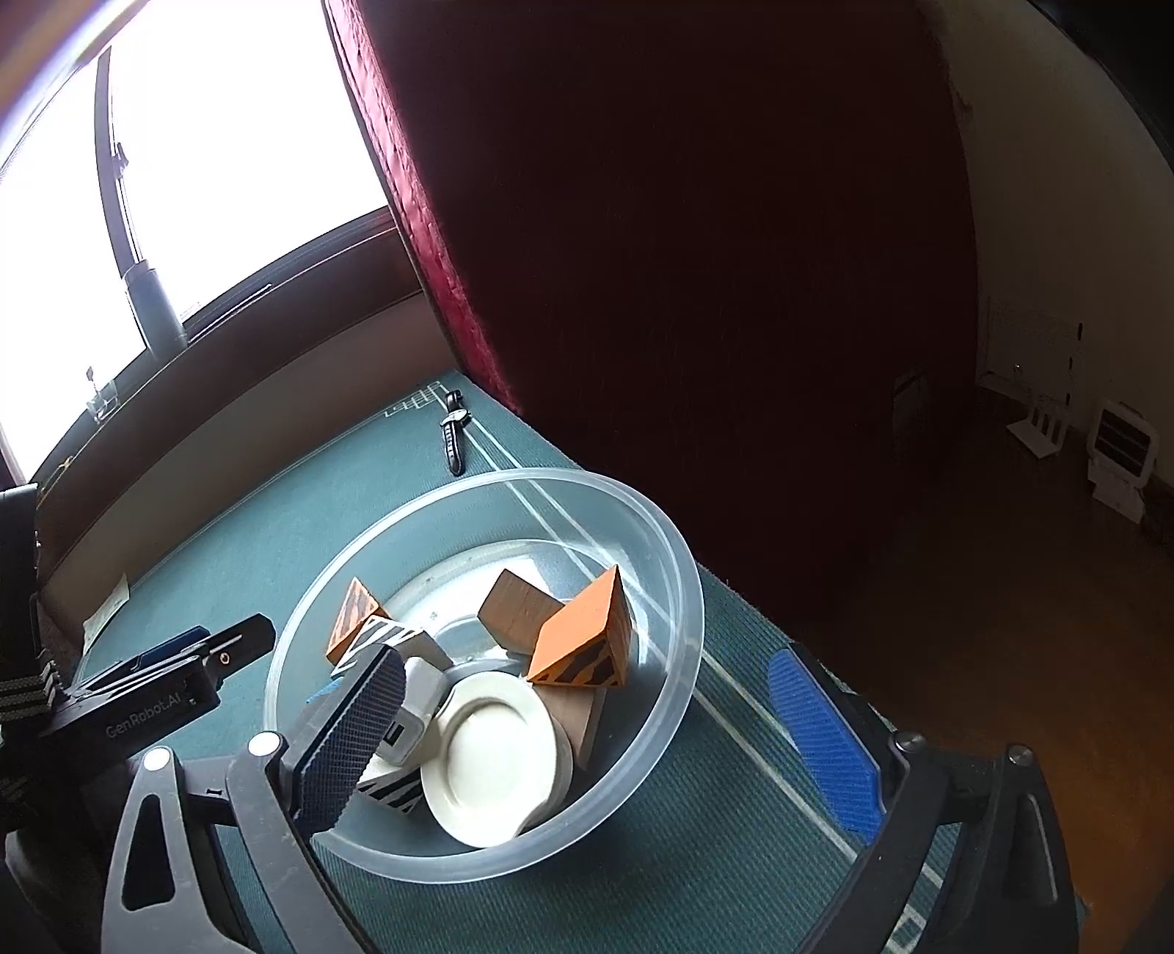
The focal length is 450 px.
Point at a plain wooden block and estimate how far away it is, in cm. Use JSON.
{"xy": [518, 610], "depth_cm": 20.6}
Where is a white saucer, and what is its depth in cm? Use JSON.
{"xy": [492, 764], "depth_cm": 13.9}
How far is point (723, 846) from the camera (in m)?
0.121
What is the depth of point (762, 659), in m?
0.175
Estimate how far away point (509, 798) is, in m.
0.127
